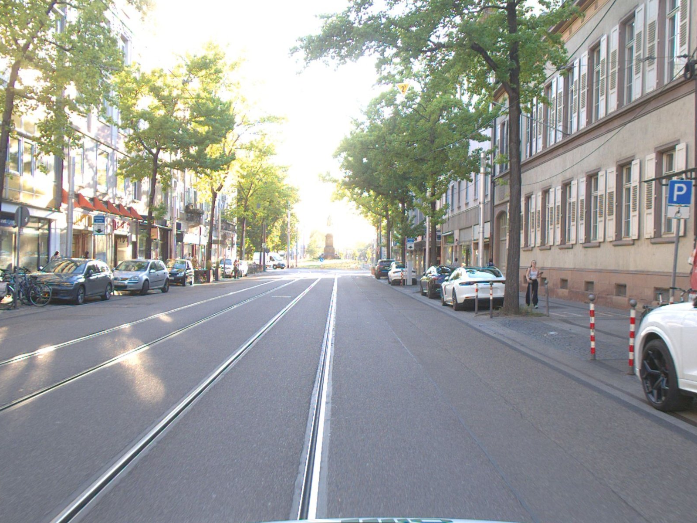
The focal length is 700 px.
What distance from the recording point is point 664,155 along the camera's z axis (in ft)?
66.6

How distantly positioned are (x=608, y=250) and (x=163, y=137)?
21.2m

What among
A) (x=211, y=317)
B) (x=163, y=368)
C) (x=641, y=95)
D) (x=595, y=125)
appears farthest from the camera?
(x=595, y=125)

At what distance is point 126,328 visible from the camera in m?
15.0

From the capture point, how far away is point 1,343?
12370 millimetres

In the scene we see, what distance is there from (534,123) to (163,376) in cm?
2760

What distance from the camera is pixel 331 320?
17772mm

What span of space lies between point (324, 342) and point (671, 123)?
41.3 ft

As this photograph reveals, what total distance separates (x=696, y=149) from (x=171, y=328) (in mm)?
13559

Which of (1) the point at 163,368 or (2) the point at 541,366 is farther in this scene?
(2) the point at 541,366

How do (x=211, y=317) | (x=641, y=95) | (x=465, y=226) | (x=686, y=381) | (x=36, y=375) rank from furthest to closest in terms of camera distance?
(x=465, y=226), (x=641, y=95), (x=211, y=317), (x=36, y=375), (x=686, y=381)

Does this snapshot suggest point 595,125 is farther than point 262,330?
Yes

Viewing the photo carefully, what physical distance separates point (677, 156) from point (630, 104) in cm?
347

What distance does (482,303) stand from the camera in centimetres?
2286

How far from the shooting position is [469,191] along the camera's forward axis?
51.0m

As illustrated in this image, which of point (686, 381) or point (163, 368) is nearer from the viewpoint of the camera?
point (686, 381)

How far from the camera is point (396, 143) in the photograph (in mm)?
38270

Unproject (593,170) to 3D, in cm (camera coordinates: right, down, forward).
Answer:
(895, -318, 2552)

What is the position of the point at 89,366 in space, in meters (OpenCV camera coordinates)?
(-3.58, 1.38, 9.81)

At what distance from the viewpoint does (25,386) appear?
27.4 feet

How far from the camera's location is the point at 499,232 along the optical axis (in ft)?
136

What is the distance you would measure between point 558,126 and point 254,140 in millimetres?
28059

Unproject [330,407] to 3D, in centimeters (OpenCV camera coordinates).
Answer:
(-18, 145, 733)
